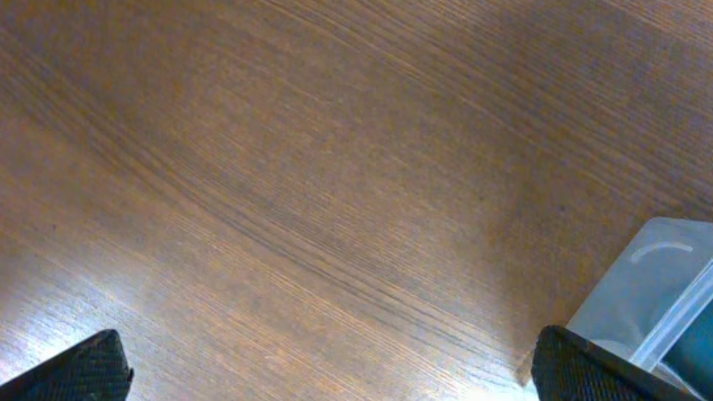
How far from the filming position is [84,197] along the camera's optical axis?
34.1 centimetres

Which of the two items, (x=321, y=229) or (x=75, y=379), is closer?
(x=75, y=379)

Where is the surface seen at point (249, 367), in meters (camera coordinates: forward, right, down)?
(0.343, -0.087, 0.137)

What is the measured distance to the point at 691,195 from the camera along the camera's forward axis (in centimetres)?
30.1

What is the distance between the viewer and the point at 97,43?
32.8 cm

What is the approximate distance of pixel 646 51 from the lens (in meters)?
0.29

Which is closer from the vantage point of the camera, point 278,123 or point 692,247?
point 692,247

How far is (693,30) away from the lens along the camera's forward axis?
0.955ft

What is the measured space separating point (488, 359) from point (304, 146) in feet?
0.70

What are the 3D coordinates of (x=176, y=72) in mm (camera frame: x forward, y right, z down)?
(325, -141, -100)

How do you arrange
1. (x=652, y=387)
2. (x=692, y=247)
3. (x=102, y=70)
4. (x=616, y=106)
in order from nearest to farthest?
(x=652, y=387)
(x=692, y=247)
(x=616, y=106)
(x=102, y=70)

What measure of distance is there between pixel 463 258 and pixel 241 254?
17.0 centimetres

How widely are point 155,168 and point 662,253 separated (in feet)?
1.19

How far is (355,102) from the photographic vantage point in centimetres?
31.5

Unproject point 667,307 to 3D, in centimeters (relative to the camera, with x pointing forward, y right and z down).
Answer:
(22.7, 16.2, 5.6)

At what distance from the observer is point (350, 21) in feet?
1.02

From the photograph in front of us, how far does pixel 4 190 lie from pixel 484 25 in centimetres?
41.1

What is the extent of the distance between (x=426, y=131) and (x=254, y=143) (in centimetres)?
13.0

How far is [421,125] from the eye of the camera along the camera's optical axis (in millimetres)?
312

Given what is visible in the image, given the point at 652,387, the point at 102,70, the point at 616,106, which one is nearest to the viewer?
the point at 652,387

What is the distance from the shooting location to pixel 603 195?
306 mm

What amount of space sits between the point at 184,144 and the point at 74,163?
99mm
